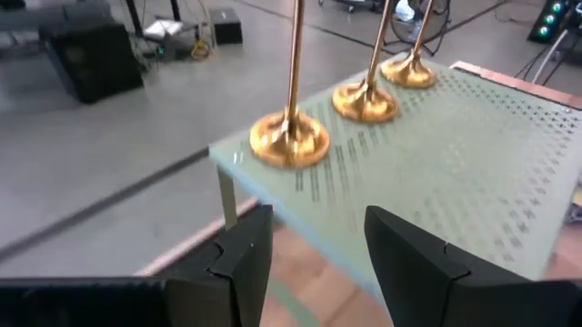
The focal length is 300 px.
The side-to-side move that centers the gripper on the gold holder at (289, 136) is 1.4 centimetres to the left.
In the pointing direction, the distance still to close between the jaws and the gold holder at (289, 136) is 14.0 centimetres.
